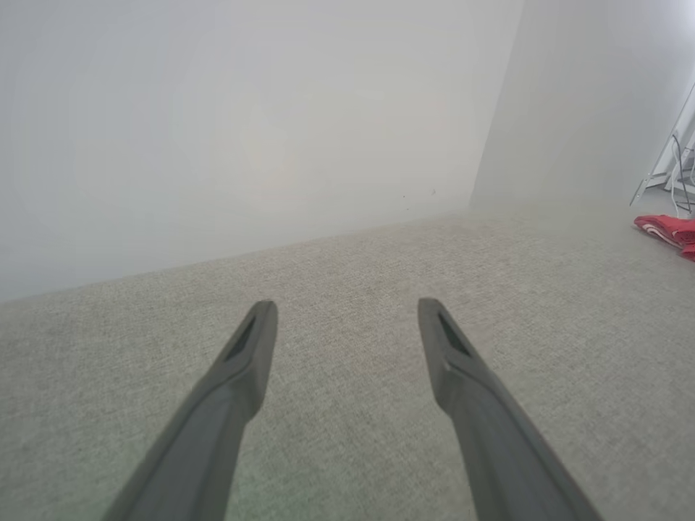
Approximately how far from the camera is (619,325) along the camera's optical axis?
0.19 m

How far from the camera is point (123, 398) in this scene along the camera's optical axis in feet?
0.48

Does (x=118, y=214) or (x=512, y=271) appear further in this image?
(x=118, y=214)

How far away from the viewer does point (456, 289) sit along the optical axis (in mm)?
211

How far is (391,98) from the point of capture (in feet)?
1.52

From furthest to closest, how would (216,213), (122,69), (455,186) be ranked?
1. (455,186)
2. (216,213)
3. (122,69)

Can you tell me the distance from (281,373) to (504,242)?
0.622 ft

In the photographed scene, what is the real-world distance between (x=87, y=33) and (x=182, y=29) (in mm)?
74

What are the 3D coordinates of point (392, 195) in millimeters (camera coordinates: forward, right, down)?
(553, 68, -101)

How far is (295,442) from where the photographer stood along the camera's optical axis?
133mm

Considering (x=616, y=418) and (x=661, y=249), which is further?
(x=661, y=249)

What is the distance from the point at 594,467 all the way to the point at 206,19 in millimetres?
412

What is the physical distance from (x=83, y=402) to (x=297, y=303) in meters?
0.10

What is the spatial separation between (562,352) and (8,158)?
42.9 cm

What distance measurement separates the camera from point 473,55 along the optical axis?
498mm

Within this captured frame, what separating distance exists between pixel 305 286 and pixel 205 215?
0.25 metres

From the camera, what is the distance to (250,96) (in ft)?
1.22

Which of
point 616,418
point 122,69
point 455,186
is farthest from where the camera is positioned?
point 455,186

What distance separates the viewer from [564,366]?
16.7cm

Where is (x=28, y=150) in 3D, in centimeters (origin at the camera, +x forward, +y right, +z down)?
(29.7, -27.2, -9.3)

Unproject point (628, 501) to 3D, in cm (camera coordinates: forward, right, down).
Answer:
(12.0, 9.8, 8.4)

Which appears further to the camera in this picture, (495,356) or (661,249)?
(661,249)

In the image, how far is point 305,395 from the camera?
5.85 inches
